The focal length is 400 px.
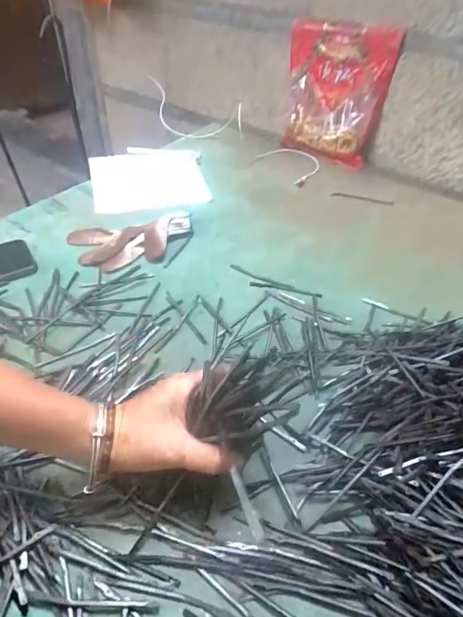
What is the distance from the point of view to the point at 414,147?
0.77m

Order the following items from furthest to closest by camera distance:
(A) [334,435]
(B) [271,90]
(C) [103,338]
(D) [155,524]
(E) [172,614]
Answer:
1. (B) [271,90]
2. (C) [103,338]
3. (A) [334,435]
4. (D) [155,524]
5. (E) [172,614]

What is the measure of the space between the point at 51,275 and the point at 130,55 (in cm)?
79.2

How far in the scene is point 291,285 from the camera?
536 mm

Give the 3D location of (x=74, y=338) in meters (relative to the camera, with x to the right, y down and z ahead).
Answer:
(-0.182, 0.035, 0.460)

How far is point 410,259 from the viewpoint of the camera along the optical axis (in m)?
0.63

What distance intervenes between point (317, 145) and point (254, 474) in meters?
0.70

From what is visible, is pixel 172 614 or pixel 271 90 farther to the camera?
pixel 271 90

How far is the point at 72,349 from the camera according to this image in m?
0.45

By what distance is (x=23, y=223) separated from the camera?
2.075 ft

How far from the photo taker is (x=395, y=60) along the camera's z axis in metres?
0.73

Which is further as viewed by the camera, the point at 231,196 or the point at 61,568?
the point at 231,196

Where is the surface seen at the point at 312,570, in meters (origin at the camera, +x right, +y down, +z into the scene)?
(0.061, 0.198, 0.299)

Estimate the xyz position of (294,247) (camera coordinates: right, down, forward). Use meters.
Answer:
(0.096, -0.093, 0.603)

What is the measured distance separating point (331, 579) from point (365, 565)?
0.089 feet

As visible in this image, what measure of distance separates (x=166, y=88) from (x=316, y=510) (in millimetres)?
1075

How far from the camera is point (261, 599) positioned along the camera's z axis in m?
0.29

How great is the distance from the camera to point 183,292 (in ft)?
1.72

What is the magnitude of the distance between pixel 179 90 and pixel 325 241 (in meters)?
0.70

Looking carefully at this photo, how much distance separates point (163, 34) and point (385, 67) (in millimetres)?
492

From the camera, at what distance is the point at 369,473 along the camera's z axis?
1.119 feet

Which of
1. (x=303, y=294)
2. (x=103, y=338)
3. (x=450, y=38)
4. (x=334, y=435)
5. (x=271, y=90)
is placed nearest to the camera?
(x=334, y=435)
